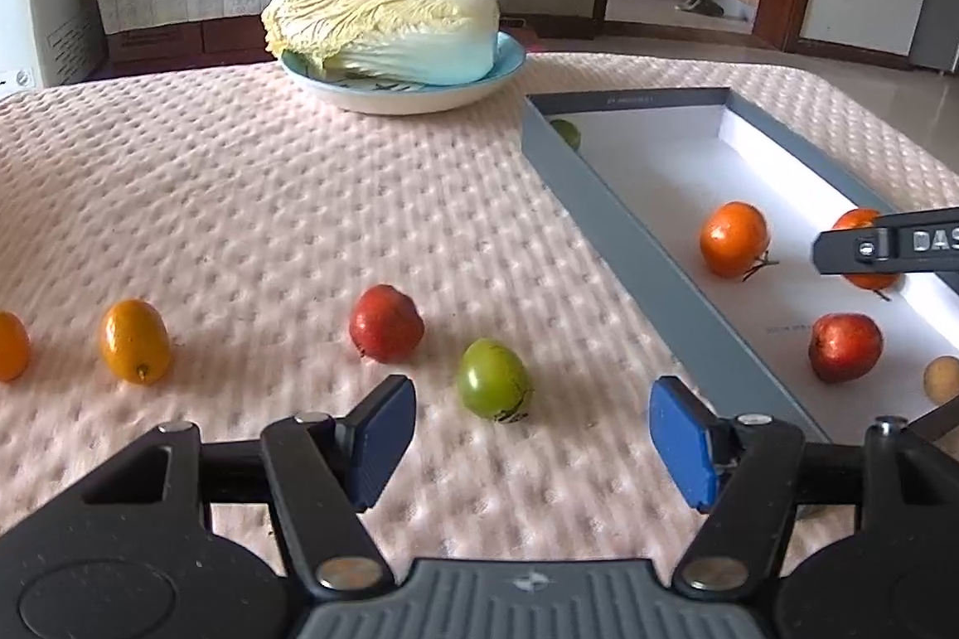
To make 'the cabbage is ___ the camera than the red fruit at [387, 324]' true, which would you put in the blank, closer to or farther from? farther from
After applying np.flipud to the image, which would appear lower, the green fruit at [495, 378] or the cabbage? the cabbage
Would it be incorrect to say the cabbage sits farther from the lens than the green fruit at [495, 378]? no
